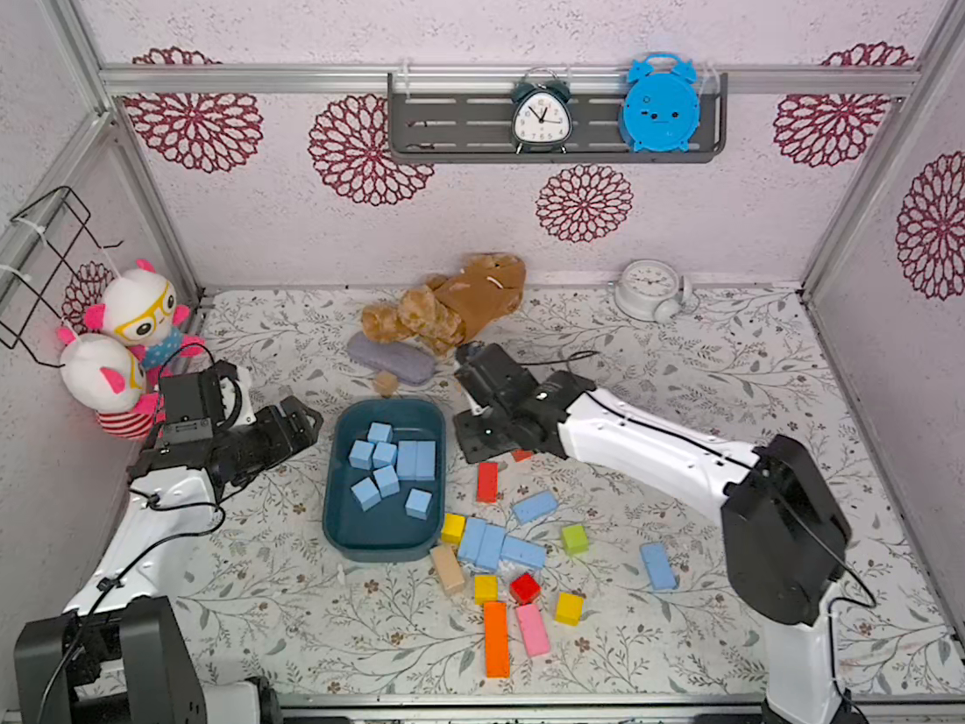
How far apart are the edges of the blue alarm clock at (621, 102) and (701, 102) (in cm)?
10.9
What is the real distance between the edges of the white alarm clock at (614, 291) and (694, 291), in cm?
14.3
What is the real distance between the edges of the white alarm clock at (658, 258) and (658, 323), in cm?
13.6
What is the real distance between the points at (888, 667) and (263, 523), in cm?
84.8
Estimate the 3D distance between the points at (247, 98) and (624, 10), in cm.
56.1
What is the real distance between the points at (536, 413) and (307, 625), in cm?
45.6
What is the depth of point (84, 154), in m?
0.899
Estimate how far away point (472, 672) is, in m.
0.813
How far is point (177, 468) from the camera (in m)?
0.602
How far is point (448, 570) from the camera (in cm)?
88.1
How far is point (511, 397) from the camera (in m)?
0.704
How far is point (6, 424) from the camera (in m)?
0.792
